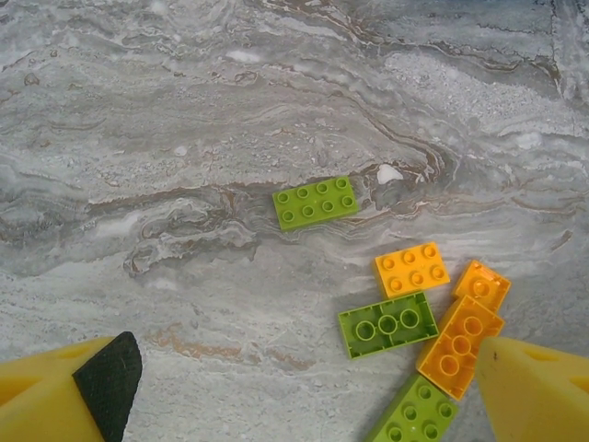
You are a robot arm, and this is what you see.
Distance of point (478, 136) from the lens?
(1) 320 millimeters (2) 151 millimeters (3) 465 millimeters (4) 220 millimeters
1
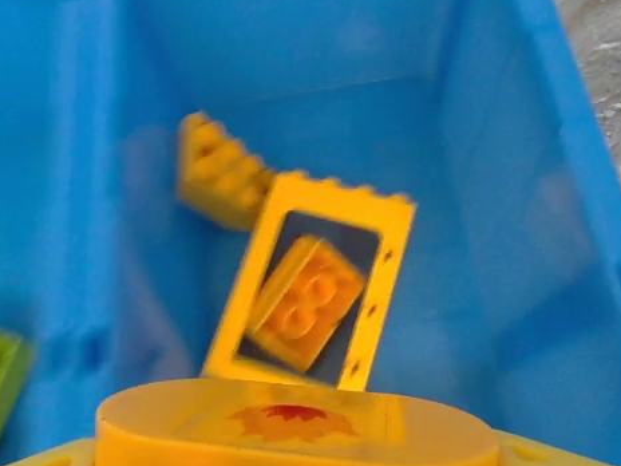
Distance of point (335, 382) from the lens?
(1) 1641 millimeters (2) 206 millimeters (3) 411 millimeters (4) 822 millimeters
2
